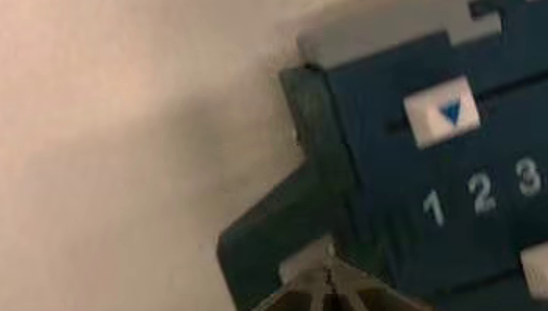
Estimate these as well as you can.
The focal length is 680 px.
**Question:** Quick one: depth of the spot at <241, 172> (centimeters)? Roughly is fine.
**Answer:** 28 centimeters

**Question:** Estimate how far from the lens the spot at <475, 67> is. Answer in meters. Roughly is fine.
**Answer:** 0.19 meters

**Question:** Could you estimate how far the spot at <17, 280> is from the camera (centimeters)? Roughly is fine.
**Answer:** 29 centimeters

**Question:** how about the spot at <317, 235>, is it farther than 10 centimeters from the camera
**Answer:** Yes

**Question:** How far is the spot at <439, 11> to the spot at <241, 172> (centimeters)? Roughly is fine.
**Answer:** 12 centimeters

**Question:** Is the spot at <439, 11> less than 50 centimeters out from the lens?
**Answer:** Yes

